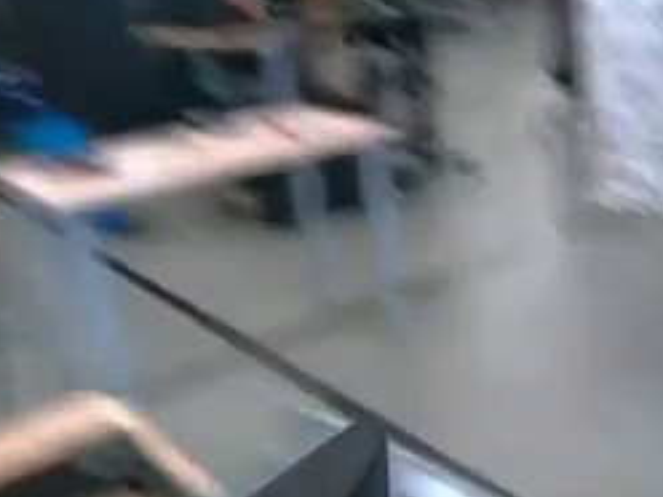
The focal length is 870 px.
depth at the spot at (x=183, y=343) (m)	3.2
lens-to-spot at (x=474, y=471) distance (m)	2.2
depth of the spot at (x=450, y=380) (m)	2.7
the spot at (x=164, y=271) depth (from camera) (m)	4.0
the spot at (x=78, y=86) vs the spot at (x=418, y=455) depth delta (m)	1.2
